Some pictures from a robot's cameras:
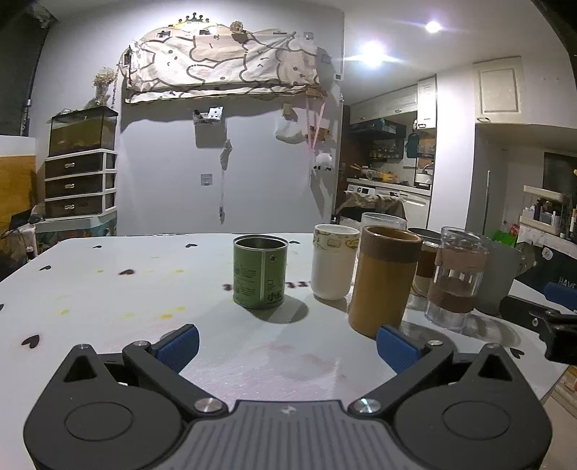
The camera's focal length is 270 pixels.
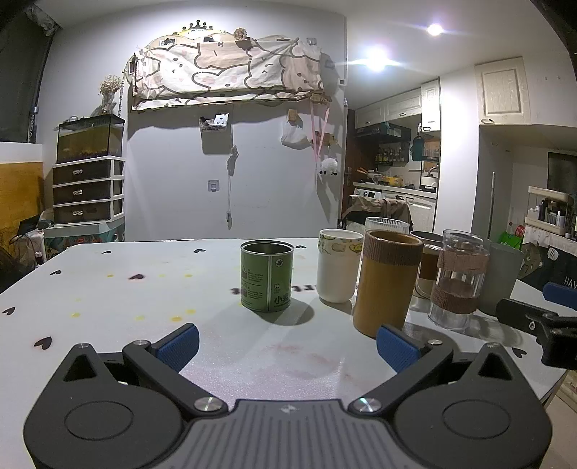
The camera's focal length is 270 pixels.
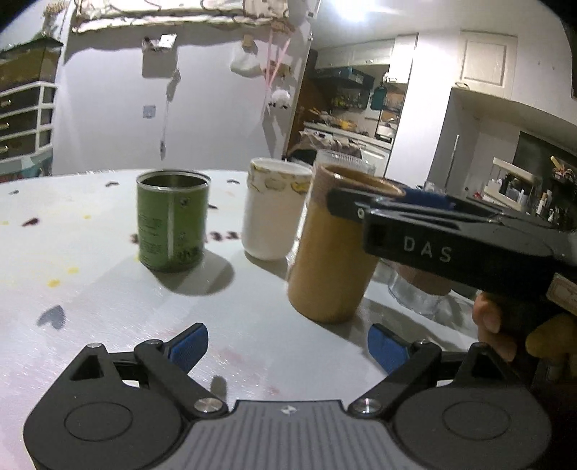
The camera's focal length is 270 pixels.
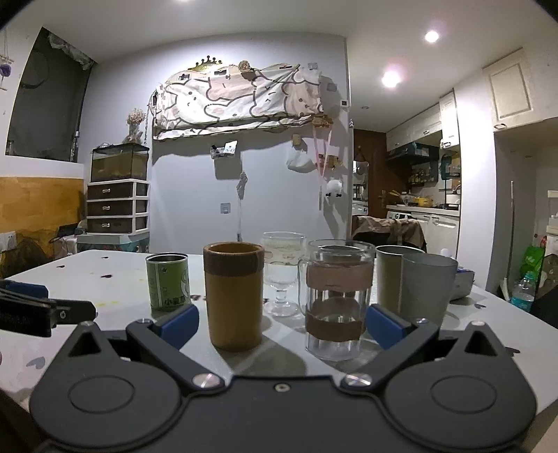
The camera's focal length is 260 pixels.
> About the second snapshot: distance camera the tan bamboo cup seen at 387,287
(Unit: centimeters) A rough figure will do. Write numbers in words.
twenty-eight centimetres
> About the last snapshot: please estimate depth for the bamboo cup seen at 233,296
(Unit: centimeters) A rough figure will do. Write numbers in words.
twenty-seven centimetres
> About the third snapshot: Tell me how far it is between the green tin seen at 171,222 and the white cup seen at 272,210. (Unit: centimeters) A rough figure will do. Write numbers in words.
ten centimetres
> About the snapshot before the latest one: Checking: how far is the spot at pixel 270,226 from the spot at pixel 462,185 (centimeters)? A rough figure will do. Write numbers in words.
two hundred eighteen centimetres
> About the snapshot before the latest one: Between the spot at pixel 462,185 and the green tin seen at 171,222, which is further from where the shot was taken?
the spot at pixel 462,185
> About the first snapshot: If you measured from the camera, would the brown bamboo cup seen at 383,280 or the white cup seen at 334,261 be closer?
the brown bamboo cup
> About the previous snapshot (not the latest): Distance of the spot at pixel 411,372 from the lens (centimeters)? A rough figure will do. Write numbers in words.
seven centimetres
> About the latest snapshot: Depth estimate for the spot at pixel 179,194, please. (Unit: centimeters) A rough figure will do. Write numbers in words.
one hundred thirty-three centimetres
